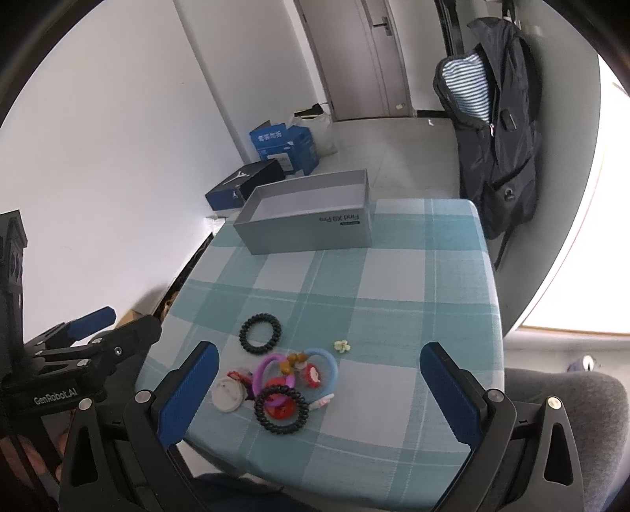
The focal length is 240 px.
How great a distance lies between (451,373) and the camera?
7.7 cm

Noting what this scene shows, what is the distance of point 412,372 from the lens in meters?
0.195

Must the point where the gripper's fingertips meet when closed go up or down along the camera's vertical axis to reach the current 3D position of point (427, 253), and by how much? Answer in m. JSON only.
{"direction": "up", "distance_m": 0.061}

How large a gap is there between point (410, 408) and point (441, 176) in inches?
48.87

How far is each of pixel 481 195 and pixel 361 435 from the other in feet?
1.517

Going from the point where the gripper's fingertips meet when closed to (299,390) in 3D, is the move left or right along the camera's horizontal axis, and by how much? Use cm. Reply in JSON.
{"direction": "left", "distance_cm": 2.3}

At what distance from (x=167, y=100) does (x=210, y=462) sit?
4.209 feet

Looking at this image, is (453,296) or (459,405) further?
(453,296)

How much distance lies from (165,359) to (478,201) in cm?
60.9

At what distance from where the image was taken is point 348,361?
0.221 m

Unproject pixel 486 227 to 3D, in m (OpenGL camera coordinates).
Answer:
(0.350, 0.096, -0.423)

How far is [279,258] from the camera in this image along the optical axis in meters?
0.339

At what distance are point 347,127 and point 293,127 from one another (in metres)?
0.895

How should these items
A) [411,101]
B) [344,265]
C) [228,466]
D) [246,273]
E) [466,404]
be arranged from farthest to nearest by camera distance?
1. [411,101]
2. [246,273]
3. [344,265]
4. [228,466]
5. [466,404]

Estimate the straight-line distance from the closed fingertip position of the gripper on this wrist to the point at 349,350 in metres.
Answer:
0.108

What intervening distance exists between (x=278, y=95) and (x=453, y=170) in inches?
53.06

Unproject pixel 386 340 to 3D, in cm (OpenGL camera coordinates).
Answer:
(6.2, -6.6, -22.3)

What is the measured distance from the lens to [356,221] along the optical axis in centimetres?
27.5

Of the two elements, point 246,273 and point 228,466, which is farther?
point 246,273

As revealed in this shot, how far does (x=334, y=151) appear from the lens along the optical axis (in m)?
1.581

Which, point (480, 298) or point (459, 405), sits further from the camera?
point (480, 298)

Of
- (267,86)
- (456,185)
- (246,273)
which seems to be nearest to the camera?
(246,273)

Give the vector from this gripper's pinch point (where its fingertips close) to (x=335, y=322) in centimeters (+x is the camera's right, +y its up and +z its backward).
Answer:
(1.3, -1.6, -12.3)

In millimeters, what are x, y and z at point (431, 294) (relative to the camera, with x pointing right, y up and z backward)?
(116, -23, -238)

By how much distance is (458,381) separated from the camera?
0.235ft

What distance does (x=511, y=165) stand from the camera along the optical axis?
0.994ft

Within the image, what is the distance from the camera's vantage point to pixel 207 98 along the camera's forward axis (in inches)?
36.26
